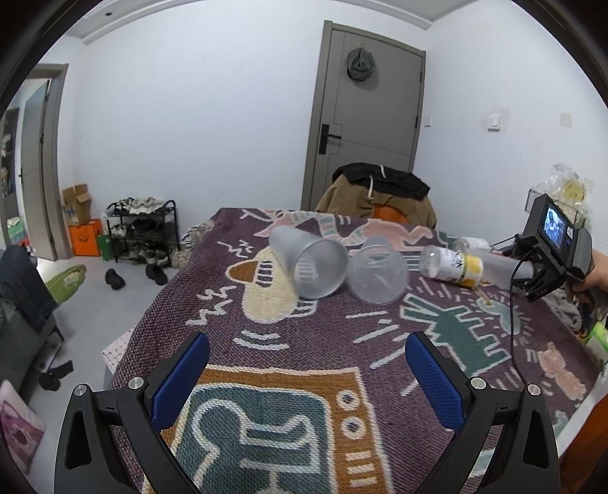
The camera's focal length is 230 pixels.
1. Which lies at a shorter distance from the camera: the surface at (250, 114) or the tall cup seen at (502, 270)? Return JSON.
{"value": "tall cup seen at (502, 270)"}
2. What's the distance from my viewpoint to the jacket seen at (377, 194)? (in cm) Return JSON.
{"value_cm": 109.5}
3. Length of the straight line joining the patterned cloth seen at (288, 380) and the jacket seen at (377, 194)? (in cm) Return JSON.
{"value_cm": 107.3}
